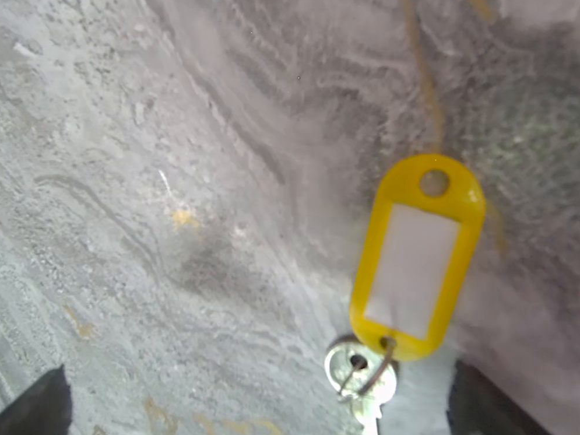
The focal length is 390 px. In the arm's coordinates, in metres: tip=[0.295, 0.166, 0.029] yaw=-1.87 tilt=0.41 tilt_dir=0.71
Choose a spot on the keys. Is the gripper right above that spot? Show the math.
Keys: pixel (364, 388)
Where the gripper would land: (276, 338)
Error right in the image ≈ 0.024 m
Error up in the image ≈ -0.008 m
Image right, in the arm's axes = (cos(yaw), sin(yaw)) = (cos(-1.87), sin(-1.87)) = (-0.295, -0.956)
Image up, in the arm's axes = (-sin(yaw), cos(yaw)) = (0.956, -0.295)
Move = error right · image right + error up · image up = 0.024 · (-0.295, -0.956) + (-0.008) · (0.956, -0.295) = (-0.015, -0.021) m
Goal = tip + move = (0.295, 0.166) + (-0.015, -0.021) = (0.280, 0.145) m
Length of the move = √((-0.015)² + (-0.021)²) = 0.026 m
Lined up (within 0.02 m)? 0.026 ≥ 0.02, so no
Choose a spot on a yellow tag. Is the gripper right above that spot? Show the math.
Yellow tag: pixel (415, 258)
Where the gripper would land: (276, 338)
Error right in the image ≈ 0.033 m
Error up in the image ≈ 0.031 m
Image right, in the arm's axes = (cos(yaw), sin(yaw)) = (cos(-1.87), sin(-1.87)) = (-0.295, -0.956)
Image up, in the arm's axes = (-sin(yaw), cos(yaw)) = (0.956, -0.295)
Move = error right · image right + error up · image up = 0.033 · (-0.295, -0.956) + 0.031 · (0.956, -0.295) = (0.020, -0.041) m
Goal = tip + move = (0.295, 0.166) + (0.020, -0.041) = (0.315, 0.125) m
Length of the move = √(0.020² + (-0.041)²) = 0.046 m
Lined up (within 0.02 m)? 0.046 ≥ 0.02, so no
